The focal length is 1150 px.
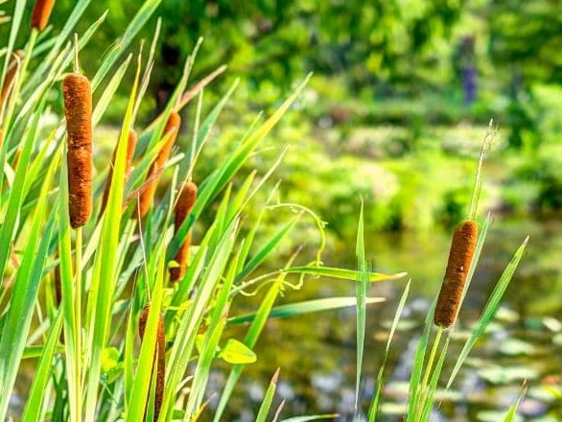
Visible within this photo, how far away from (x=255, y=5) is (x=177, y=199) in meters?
7.24

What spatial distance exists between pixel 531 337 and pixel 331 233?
2.40m

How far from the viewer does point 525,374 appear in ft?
18.0

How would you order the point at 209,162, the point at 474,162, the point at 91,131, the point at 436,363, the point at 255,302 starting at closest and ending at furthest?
the point at 91,131 → the point at 436,363 → the point at 255,302 → the point at 209,162 → the point at 474,162

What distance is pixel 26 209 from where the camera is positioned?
1.28 metres

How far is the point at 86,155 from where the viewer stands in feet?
2.70

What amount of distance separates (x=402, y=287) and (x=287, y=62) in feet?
7.20

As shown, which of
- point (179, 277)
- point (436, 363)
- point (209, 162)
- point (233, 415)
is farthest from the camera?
point (209, 162)

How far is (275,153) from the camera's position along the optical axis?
781 cm

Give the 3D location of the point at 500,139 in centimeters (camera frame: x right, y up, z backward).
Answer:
(269, 88, -1402)

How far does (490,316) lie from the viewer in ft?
3.23

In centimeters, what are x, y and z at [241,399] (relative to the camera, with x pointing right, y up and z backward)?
(-18, -86, -528)

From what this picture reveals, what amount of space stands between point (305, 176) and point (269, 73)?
84 cm

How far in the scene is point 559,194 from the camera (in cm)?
1289

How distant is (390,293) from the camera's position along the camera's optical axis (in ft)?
25.2

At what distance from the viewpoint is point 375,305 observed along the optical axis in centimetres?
717

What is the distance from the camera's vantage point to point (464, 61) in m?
23.9

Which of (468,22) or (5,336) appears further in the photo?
(468,22)

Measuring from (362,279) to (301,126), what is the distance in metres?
7.85

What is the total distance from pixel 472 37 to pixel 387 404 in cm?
2073

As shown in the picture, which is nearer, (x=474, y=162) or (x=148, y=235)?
(x=148, y=235)

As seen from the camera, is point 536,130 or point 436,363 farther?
point 536,130

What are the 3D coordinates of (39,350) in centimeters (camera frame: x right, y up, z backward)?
(-25, -15, -123)
